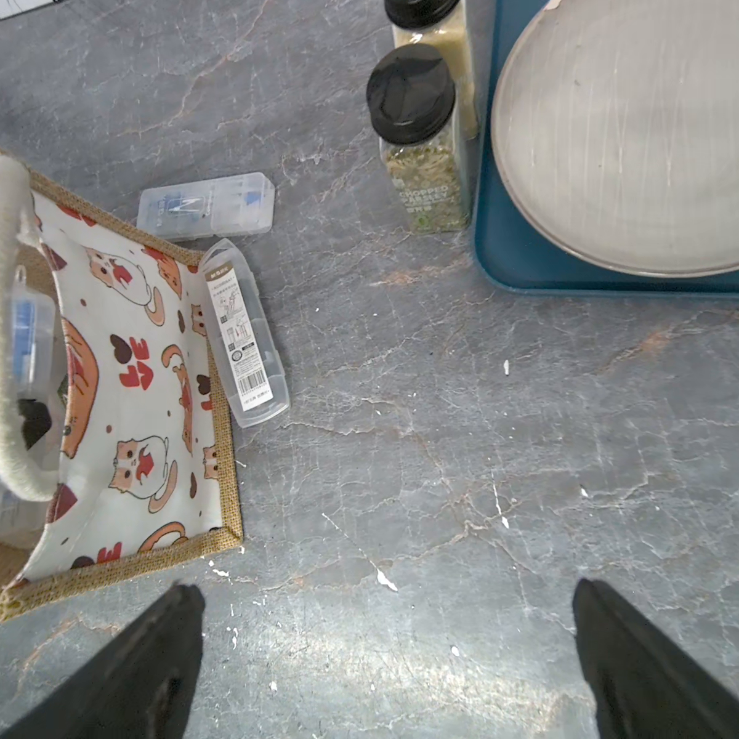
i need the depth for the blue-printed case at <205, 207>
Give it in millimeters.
336 millimeters
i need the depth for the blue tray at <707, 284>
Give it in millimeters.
239 millimeters
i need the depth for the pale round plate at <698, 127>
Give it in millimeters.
245 millimeters
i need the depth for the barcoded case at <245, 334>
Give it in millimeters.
311 millimeters
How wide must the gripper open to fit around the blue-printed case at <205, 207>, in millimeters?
46 millimeters
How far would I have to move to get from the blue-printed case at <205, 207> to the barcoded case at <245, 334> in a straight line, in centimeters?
10.9 centimeters
